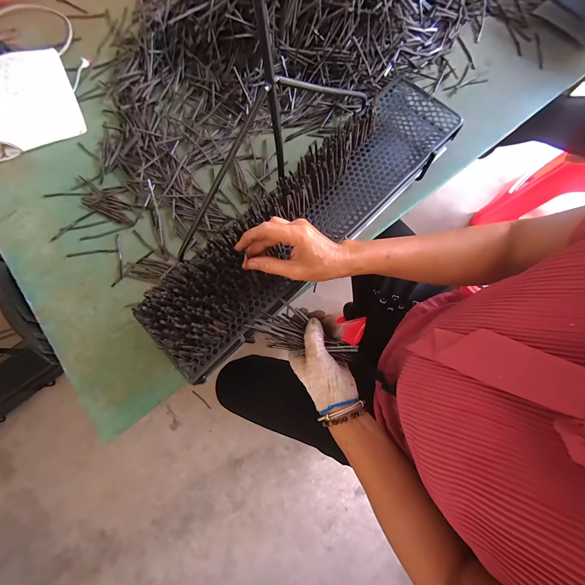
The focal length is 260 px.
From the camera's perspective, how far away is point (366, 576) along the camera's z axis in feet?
2.980

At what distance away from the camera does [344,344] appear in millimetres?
374

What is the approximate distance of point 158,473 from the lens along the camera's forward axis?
924 mm

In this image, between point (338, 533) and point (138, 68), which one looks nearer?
point (138, 68)

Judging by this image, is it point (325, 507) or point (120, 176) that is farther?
point (325, 507)

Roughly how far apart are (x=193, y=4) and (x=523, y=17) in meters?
0.735

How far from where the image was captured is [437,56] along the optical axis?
1.901 ft

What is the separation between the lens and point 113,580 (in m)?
0.889

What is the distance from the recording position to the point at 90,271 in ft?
1.624

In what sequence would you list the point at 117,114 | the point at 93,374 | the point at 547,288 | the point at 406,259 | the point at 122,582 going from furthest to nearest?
the point at 122,582 → the point at 117,114 → the point at 93,374 → the point at 406,259 → the point at 547,288

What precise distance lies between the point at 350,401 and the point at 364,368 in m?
0.435

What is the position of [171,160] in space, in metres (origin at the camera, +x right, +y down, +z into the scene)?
(-0.248, -0.269, 0.539)

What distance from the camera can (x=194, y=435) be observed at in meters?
0.988

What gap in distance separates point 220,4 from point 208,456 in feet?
4.173

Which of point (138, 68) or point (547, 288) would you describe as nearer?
point (547, 288)

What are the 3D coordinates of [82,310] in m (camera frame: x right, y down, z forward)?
(-0.377, 0.032, 0.474)

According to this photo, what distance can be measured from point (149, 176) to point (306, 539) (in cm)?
119.4

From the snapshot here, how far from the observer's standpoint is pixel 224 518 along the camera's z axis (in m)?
0.946

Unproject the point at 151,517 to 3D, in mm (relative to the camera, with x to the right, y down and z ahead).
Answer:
(-495, 793, 928)

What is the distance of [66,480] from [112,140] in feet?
3.650

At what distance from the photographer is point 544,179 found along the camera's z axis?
33.50 inches

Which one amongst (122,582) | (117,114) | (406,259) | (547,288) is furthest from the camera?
(122,582)

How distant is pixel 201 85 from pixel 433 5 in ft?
1.819
